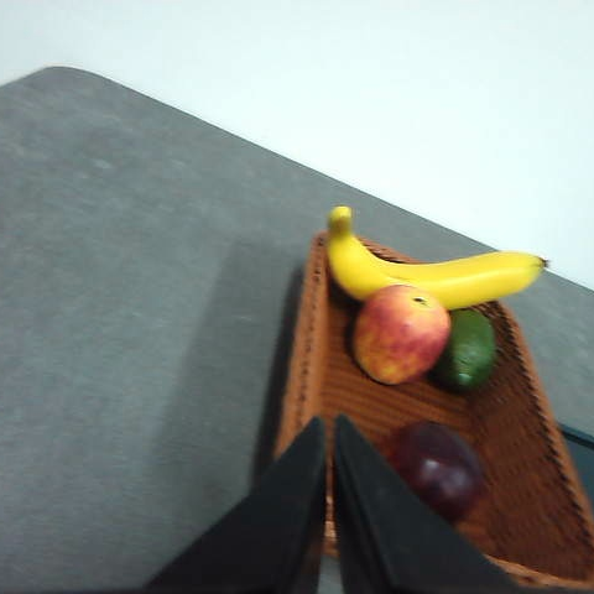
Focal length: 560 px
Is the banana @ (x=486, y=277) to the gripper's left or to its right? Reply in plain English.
That's right.
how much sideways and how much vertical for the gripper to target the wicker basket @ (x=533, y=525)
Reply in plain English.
You'd go 4.9 in to the right and 7.2 in down.
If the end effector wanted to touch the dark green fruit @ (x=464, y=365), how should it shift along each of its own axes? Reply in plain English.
Using the gripper's own axes, the move from the fingertips to the dark green fruit @ (x=464, y=365) is 4.0 in to the right, 5.1 in down and 11.1 in forward.
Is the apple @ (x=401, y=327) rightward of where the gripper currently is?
yep
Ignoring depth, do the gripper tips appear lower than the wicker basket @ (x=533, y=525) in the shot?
Nope.
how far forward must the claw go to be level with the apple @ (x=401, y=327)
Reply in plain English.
Something like 10.3 in.
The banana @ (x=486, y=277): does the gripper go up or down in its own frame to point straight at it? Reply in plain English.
To aim directly at the banana @ (x=486, y=277), the end effector must shift, in its own frame, down.
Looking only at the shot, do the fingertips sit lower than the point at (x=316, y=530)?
Nope.
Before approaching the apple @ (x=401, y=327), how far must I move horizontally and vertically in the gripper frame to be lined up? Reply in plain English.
The alignment correction needed for the apple @ (x=401, y=327) in the gripper frame is 2.0 in to the right and 3.5 in down.
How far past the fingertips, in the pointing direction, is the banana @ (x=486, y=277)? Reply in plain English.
About 13.4 in.
